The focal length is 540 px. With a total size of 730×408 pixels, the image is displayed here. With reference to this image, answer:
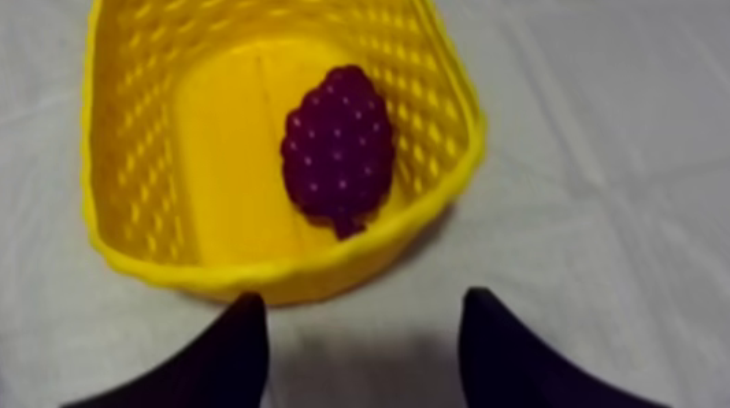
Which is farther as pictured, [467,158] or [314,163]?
[314,163]

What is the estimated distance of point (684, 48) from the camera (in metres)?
0.378

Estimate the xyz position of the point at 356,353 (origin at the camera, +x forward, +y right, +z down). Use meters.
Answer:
(0.288, -0.005, 0.083)

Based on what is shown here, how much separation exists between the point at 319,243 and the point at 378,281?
41 mm

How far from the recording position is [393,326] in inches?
11.56

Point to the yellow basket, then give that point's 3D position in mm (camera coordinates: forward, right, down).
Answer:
(136, 125), at (286, -133, -45)

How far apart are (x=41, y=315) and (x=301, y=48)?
10.11 inches

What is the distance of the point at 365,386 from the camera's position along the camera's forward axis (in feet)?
0.920

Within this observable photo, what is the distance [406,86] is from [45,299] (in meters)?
0.265

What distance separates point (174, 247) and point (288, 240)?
0.067 metres

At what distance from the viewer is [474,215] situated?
0.319m

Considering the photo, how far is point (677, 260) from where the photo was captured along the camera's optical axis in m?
0.306

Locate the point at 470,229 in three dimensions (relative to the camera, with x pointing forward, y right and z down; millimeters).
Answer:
(316, 63, 15)

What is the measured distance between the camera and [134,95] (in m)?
0.292

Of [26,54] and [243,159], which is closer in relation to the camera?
[243,159]

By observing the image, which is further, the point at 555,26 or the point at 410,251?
the point at 555,26

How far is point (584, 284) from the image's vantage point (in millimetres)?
302

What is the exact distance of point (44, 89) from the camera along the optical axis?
1.183 ft
